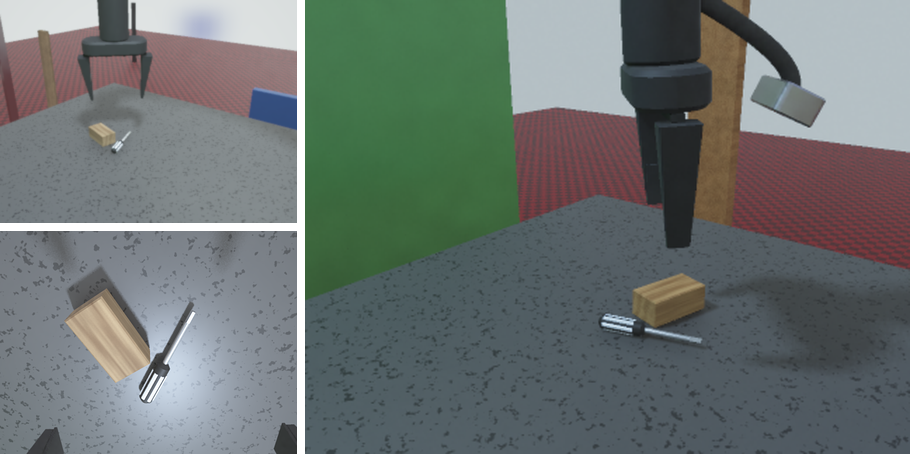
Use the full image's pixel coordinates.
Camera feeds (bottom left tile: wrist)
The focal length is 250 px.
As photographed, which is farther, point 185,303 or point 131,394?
point 131,394

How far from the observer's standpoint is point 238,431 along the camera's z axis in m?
0.25

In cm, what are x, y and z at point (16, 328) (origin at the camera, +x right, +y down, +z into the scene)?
(-10.8, -1.1, 20.1)

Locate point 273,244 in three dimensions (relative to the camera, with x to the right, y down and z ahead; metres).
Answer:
(0.089, -0.070, 0.176)

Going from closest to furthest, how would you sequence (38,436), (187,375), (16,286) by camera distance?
(16,286) < (187,375) < (38,436)

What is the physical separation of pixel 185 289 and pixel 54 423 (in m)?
0.18

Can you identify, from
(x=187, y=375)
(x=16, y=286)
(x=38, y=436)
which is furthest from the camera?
(x=38, y=436)

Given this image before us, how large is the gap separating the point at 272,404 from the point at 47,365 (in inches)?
8.33

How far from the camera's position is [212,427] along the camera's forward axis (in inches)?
9.68

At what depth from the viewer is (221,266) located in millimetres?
182

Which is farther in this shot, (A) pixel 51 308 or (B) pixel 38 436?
(B) pixel 38 436

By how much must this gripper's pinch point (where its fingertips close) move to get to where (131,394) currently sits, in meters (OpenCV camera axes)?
(-0.025, 0.005, 0.116)

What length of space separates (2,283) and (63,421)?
13.7cm

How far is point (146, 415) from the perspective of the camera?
23.9 centimetres

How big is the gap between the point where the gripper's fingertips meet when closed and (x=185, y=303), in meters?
0.11

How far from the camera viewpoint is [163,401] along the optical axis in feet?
0.76

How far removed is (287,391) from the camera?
8.98 inches

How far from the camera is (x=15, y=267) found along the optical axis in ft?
0.59

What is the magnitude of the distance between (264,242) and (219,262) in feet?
0.11

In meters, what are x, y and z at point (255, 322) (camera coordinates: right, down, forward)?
(0.087, -0.017, 0.200)

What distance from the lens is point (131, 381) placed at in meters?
0.22

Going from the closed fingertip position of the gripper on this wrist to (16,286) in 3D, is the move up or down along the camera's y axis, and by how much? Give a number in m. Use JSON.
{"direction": "up", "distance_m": 0.086}

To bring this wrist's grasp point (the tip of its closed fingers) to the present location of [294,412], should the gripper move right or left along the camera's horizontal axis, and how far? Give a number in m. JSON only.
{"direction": "right", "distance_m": 0.132}

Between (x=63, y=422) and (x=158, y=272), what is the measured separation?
0.559 feet

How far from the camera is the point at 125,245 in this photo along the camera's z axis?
0.17m

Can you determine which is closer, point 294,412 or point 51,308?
point 51,308

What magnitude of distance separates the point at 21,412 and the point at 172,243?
20.5 centimetres
